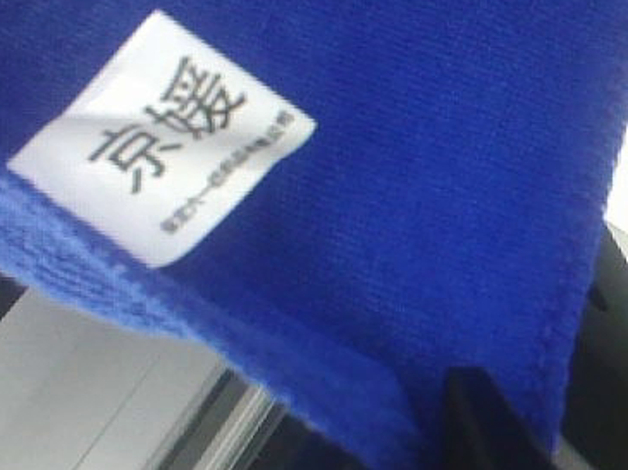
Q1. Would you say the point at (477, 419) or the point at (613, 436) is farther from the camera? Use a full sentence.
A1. Out of the point at (477, 419) and the point at (613, 436), the one further from the camera is the point at (613, 436).

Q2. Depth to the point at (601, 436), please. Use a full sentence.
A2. The point at (601, 436) lies at roughly 23.0 cm from the camera.

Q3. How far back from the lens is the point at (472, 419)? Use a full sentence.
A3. The image puts the point at (472, 419) at a depth of 10.0 cm.

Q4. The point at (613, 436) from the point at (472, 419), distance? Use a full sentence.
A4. As the crow flies, the point at (613, 436) to the point at (472, 419) is 14.7 cm.

